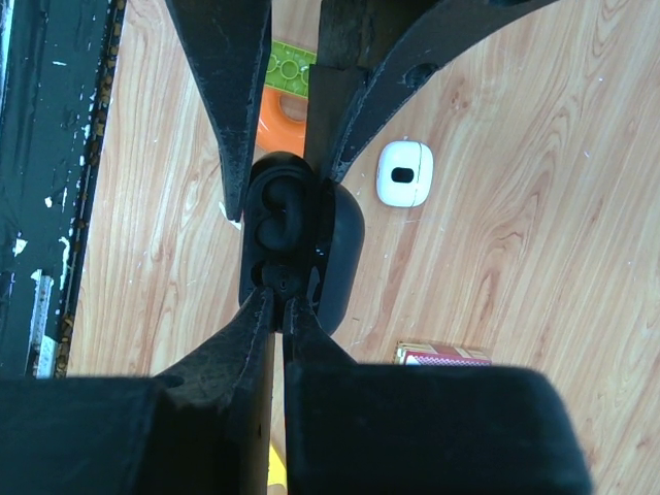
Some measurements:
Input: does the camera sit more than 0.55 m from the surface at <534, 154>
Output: No.
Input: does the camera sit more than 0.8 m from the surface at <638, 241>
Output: No.
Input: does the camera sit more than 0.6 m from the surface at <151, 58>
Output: No.
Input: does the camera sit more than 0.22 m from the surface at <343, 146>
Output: No.
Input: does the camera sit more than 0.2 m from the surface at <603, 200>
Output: Yes.
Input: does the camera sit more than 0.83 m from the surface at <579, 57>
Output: No.
